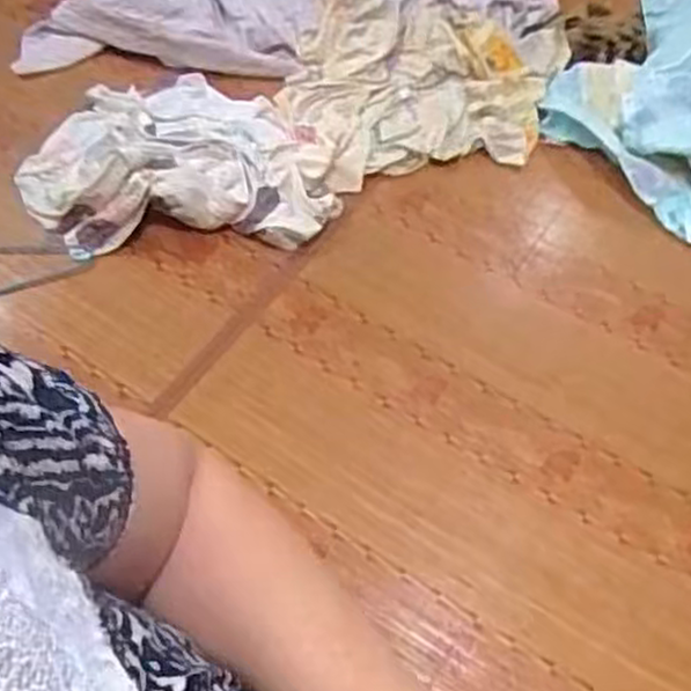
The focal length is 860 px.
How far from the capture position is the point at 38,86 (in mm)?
1392

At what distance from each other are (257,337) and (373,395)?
7.13 inches

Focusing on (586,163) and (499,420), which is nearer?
(499,420)

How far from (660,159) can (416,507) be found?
0.71 meters

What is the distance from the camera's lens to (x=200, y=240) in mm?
1263

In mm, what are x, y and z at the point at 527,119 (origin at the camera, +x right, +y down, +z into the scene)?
(300, -372, 1455)

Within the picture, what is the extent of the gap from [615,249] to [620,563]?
500 mm

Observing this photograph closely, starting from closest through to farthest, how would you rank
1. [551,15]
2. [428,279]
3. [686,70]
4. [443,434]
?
[443,434]
[428,279]
[686,70]
[551,15]

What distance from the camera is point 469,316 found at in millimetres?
1241

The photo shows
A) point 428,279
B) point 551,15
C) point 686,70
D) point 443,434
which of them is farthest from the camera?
point 551,15

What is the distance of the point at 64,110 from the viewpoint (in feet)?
4.44

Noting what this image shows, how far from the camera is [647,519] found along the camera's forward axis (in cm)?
109.4

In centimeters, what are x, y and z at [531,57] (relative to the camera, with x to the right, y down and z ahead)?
(32.5, -50.2, 154.3)

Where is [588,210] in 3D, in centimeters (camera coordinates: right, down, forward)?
(38.1, -21.2, 138.0)

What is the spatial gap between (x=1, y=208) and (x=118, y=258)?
201 mm

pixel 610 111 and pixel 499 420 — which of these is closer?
pixel 499 420

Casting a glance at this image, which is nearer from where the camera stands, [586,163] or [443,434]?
[443,434]

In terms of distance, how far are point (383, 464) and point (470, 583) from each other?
0.598 ft

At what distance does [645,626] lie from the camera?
1016 millimetres

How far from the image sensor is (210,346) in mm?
1193

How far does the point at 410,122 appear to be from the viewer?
4.666 ft

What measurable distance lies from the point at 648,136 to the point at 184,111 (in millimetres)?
731

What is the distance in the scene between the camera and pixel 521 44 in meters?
1.55
